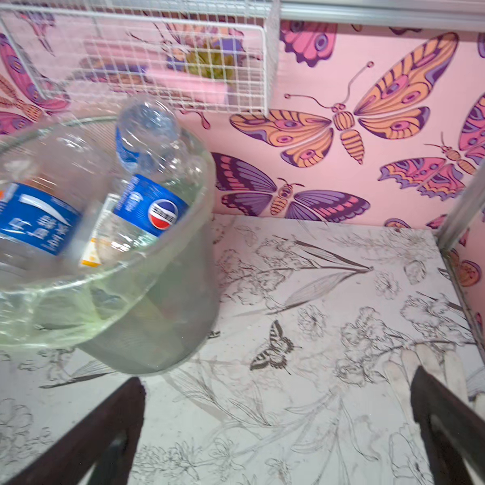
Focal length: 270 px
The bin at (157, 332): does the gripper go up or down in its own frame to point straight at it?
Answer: Down
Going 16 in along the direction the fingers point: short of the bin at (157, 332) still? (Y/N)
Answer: N
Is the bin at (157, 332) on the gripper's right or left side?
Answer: Left
